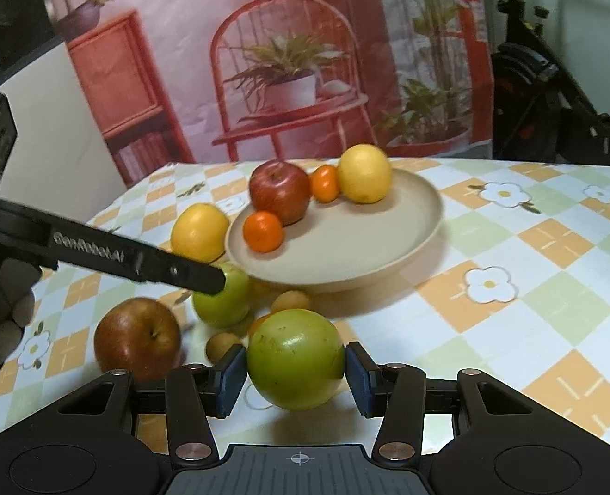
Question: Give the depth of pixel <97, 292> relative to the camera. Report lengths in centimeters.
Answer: 34.3

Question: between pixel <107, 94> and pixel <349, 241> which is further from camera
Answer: pixel <107, 94>

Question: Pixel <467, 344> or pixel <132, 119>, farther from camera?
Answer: pixel <132, 119>

